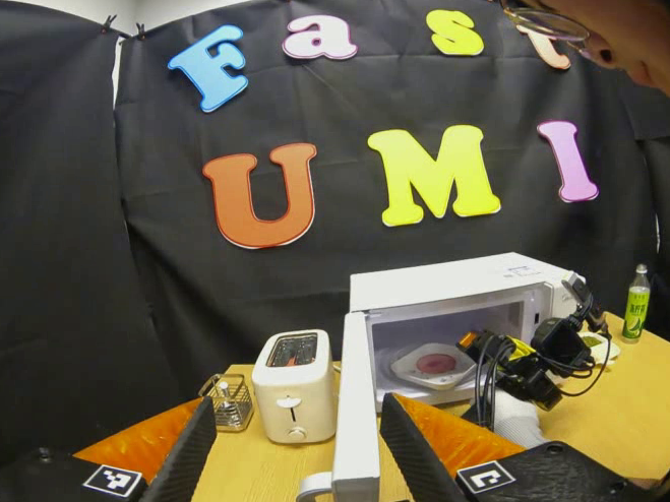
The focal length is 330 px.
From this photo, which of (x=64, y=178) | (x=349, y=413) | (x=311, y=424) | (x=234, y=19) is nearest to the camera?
(x=349, y=413)

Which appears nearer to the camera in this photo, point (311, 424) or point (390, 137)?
point (311, 424)

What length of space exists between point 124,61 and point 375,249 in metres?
1.07

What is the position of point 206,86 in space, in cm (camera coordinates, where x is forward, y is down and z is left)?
(77.6, -54.5, 35.6)

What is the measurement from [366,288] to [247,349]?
44.3cm

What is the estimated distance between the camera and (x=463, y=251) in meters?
0.81

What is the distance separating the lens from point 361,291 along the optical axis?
1.772 ft

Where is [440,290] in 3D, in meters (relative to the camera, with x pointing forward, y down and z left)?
(0.479, 0.067, -0.164)

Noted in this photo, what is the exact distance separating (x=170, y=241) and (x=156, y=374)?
1.384ft

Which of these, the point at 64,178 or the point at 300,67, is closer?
the point at 64,178

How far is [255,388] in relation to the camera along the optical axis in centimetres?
42.3

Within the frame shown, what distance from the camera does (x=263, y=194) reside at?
0.80 meters

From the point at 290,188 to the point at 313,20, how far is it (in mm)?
642

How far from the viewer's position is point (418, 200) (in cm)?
80.7

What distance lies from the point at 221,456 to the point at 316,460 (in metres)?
0.15

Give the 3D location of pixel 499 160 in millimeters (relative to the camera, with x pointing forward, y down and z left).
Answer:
(796, -289, -464)

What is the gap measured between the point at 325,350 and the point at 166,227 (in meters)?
0.57

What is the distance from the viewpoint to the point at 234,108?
30.93 inches

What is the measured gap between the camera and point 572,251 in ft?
2.55

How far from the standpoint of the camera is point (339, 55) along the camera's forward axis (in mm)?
785

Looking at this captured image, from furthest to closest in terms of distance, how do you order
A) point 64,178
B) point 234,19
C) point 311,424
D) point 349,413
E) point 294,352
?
point 234,19 > point 64,178 > point 294,352 > point 311,424 > point 349,413

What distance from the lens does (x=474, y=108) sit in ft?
2.62

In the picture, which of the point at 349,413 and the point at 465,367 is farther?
the point at 465,367
